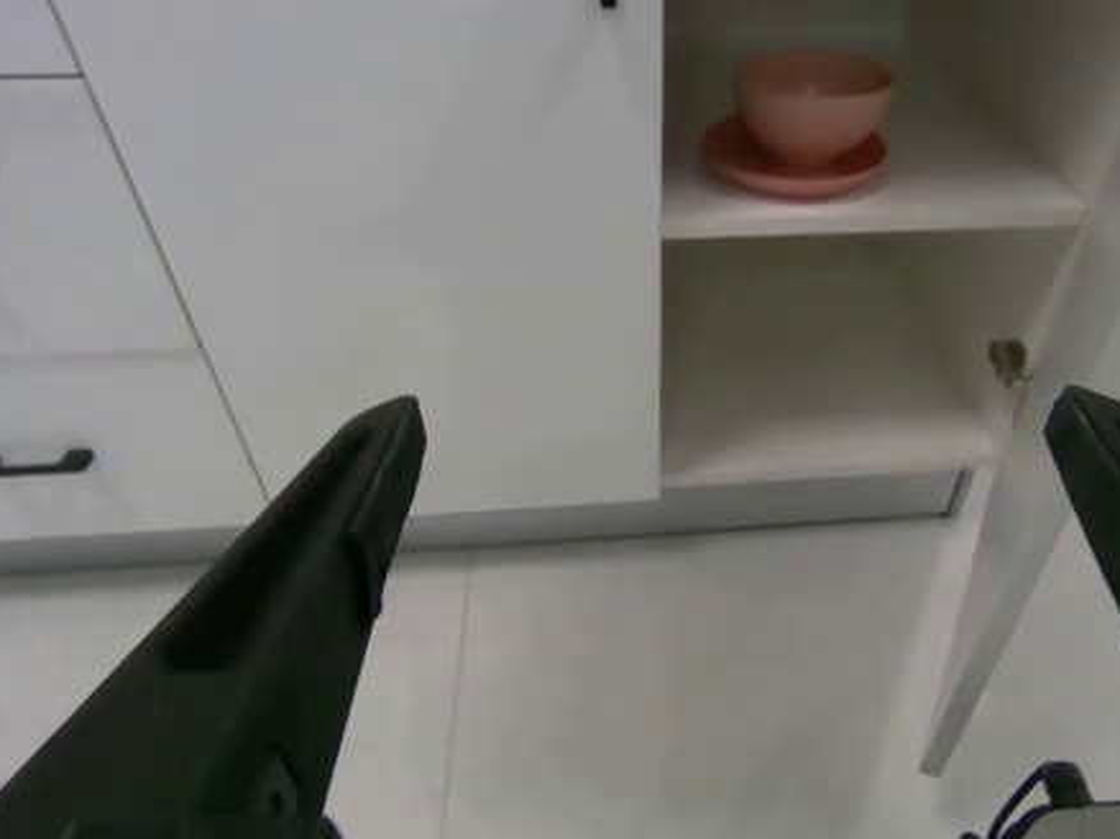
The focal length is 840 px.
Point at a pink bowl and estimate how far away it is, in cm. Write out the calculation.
Location: (806, 116)
Opposite edges: (740, 109), (886, 109)
Size in the image = 886 - 740 = 146 px
Actual size ≈ 12.7 cm
Depth = focal length · actual size / size in the image = 840 · 12.7 / 146 = 73.1 cm
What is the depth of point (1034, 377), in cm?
82.9
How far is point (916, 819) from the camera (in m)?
0.746
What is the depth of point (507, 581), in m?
0.925
